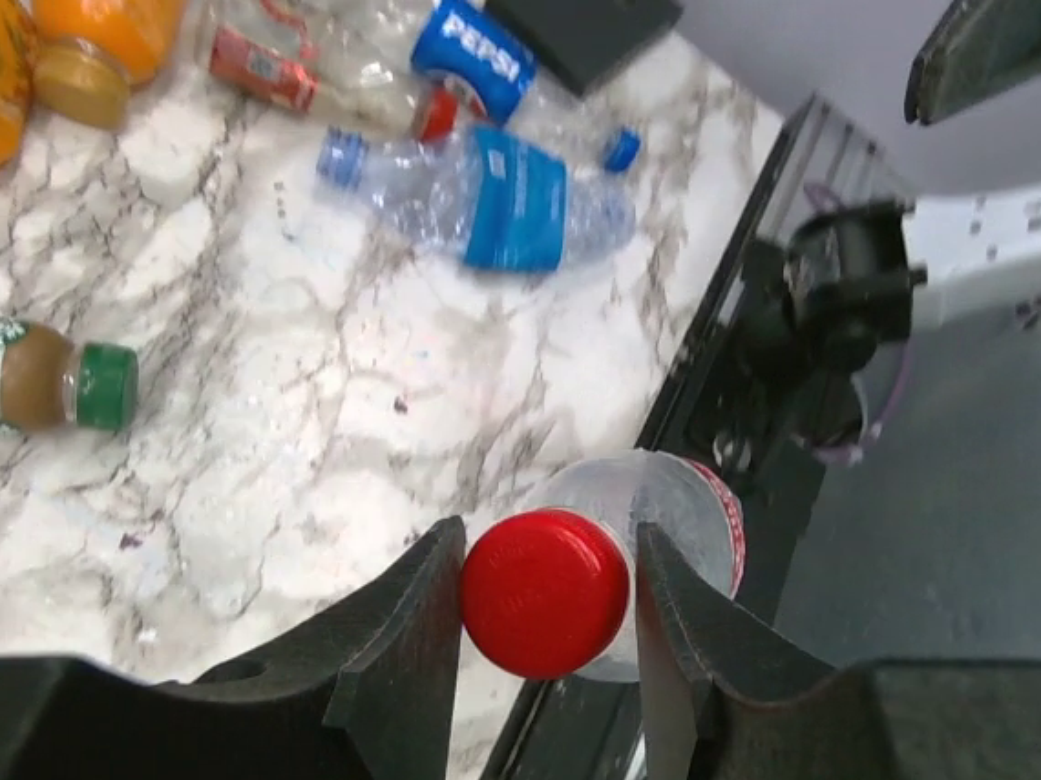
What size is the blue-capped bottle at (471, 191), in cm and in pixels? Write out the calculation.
Real span ≈ 19.5 cm
Edge pixels: (328, 131), (611, 251)
Span in the image = √((611 − 328)² + (251 − 131)²) = 307 px
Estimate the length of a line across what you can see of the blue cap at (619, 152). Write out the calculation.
Real span ≈ 3.4 cm
Edge pixels: (607, 171), (634, 131)
Span in the image = √((634 − 607)² + (171 − 131)²) = 48 px
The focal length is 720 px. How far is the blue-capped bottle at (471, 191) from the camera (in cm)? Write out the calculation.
Depth = focal length × real span / span in the image = 720 × 19.5 / 307 = 45.7 cm
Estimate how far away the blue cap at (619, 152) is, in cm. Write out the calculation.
Depth = focal length × real span / span in the image = 720 × 3.4 / 48 = 51.0 cm
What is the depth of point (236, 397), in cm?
38.2
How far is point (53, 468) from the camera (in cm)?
33.7
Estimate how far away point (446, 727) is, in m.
0.121
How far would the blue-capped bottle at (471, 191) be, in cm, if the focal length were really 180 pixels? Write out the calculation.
Depth = focal length × real span / span in the image = 180 × 19.5 / 307 = 11.4 cm
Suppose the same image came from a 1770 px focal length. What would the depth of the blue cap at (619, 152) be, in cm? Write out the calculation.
Depth = focal length × real span / span in the image = 1770 × 3.4 / 48 = 125.4 cm
